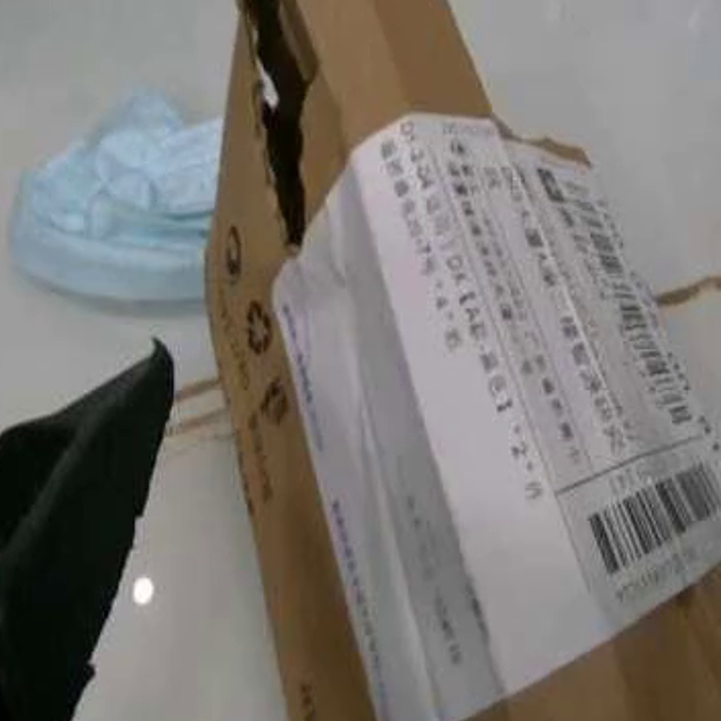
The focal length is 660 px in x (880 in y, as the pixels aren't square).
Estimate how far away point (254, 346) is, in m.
0.148
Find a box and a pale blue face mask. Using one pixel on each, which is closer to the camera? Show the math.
Box: pixel (709, 703), depth ≈ 10.2 cm
Pale blue face mask: pixel (115, 215), depth ≈ 26.7 cm
Compare the depths: 10.2 < 26.7
Answer: box
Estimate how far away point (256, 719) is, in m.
0.171
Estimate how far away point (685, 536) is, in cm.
11.3
